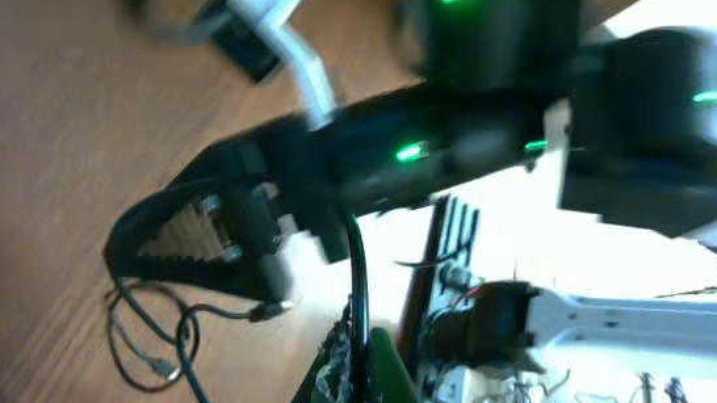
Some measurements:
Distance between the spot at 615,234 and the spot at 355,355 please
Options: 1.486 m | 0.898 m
0.898 m

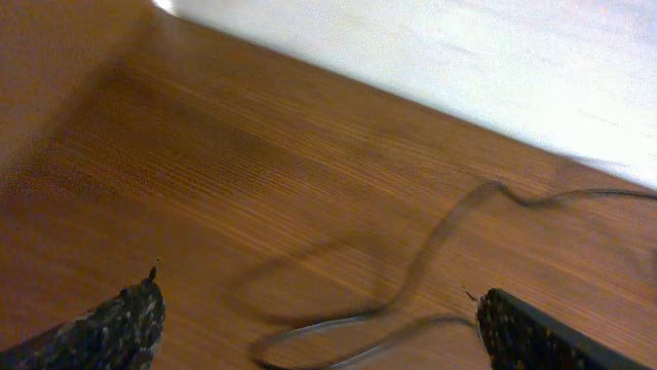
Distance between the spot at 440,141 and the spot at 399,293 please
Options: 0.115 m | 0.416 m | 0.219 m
0.115 m

